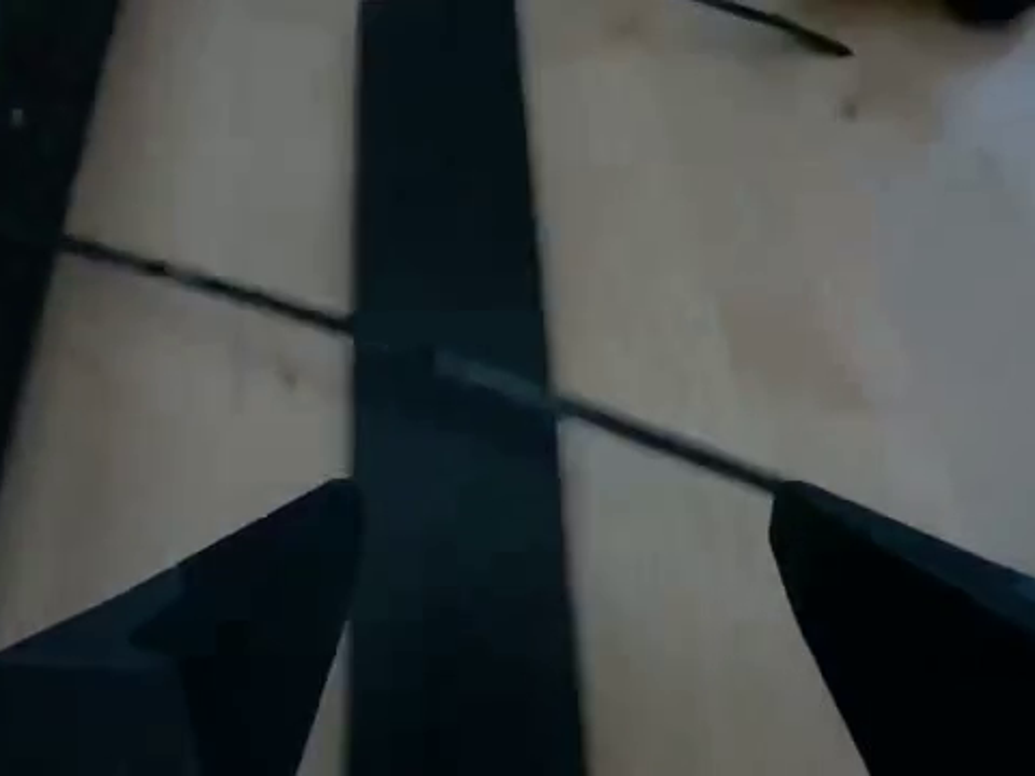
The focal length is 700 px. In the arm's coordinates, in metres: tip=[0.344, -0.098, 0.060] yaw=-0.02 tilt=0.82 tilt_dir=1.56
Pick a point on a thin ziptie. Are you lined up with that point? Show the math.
Thin ziptie: pixel (514, 395)
Going straight down, the gripper lands at: (550, 581)
Offset right in the picture ≈ -0.008 m
Offset up in the picture ≈ 0.046 m
Picture right, in the arm's axes = (cos(yaw), sin(yaw)) = (cos(-0.02), sin(-0.02)) = (1.000, -0.020)
Picture up, in the arm's axes = (-sin(yaw), cos(yaw)) = (0.020, 1.000)
Move = offset right × picture right + offset up × picture up = -0.008 × (1.000, -0.020) + 0.046 × (0.020, 1.000) = (-0.007, 0.046) m
New position = tip + move = (0.344, -0.098) + (-0.007, 0.046) = (0.337, -0.052) m
Length of the move = √((-0.007)² + 0.046²) = 0.047 m
Lined up (within 0.02 m)? 0.047 ≥ 0.02, so no
